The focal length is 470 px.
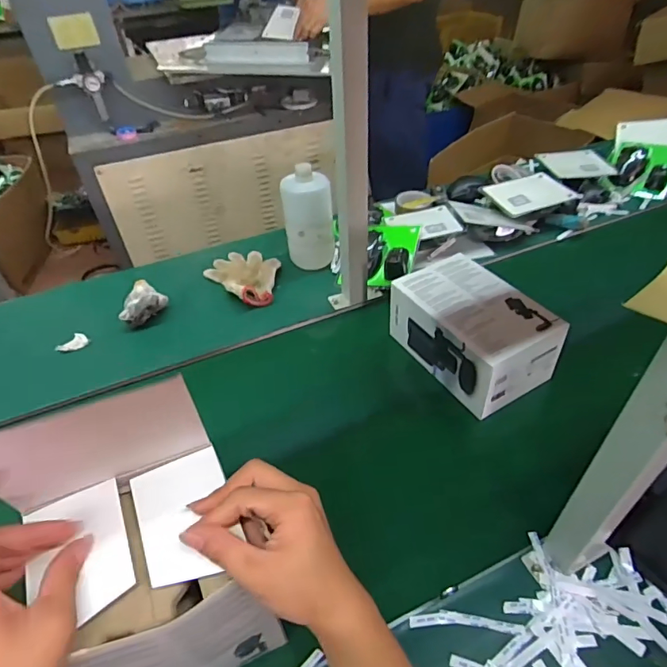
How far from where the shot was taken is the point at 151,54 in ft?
6.03

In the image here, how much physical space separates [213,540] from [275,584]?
0.05m

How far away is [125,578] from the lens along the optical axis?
0.33 m

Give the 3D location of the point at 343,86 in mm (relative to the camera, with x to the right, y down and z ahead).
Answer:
(14, -328, 644)

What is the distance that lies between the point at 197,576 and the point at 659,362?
364 mm

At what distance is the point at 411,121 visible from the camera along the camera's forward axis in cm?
168.7

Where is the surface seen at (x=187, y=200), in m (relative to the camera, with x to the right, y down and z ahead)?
(-0.564, -0.514, 1.882)

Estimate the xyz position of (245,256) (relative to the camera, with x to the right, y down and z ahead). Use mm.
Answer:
(-195, -170, 1071)

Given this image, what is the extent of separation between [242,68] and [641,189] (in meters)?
1.32

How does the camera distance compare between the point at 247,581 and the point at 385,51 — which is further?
the point at 385,51

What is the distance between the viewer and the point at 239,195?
2046 millimetres

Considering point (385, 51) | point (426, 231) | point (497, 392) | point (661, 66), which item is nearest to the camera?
point (497, 392)

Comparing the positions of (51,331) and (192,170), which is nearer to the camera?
(51,331)

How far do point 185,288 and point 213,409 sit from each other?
279 millimetres

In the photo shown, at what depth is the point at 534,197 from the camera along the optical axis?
1031 mm

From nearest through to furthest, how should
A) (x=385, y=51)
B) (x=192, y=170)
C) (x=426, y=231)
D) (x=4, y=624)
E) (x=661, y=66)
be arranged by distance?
(x=4, y=624)
(x=426, y=231)
(x=385, y=51)
(x=192, y=170)
(x=661, y=66)

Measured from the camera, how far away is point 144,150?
1.77 meters

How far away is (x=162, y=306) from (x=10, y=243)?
74.32 inches

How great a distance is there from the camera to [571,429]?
542 millimetres

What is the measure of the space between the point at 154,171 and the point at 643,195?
158.7cm

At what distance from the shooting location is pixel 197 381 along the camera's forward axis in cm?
82.9

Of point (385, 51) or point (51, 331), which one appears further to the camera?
point (385, 51)

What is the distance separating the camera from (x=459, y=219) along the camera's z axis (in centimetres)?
102.0
